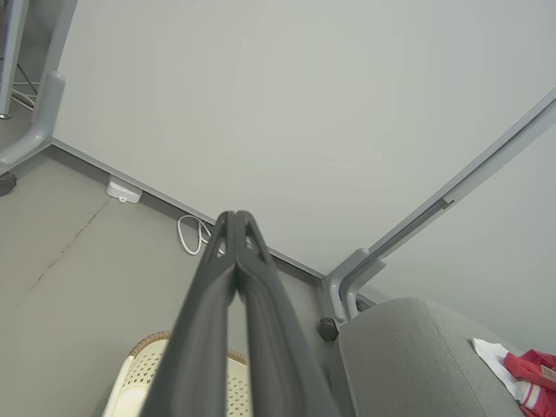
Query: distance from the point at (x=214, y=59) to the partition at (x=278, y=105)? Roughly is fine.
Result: It's about 175 millimetres.
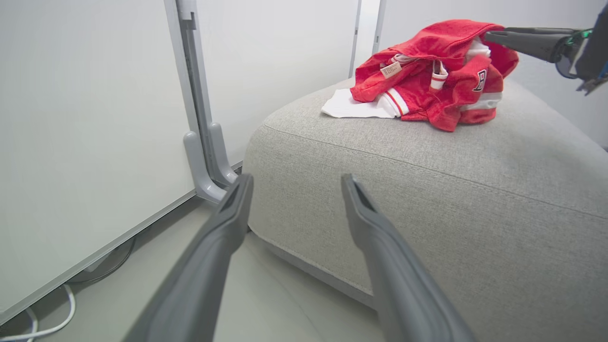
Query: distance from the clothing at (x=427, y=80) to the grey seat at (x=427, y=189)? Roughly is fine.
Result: It's about 160 millimetres.
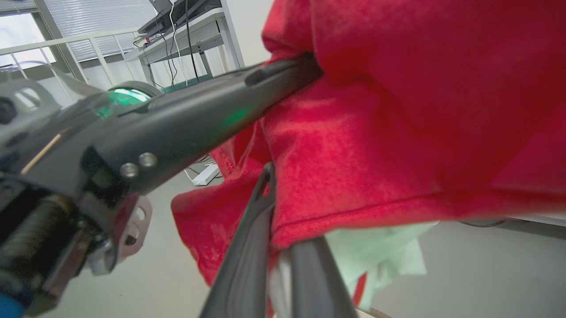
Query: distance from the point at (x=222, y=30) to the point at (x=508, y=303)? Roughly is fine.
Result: It's about 1289 millimetres.
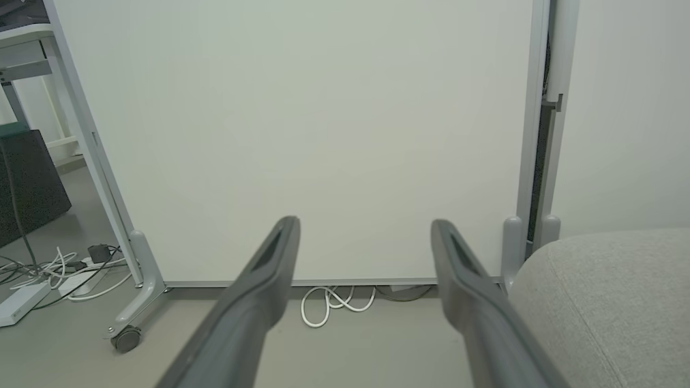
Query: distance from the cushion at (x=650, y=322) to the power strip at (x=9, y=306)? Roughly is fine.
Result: It's about 1562 millimetres.
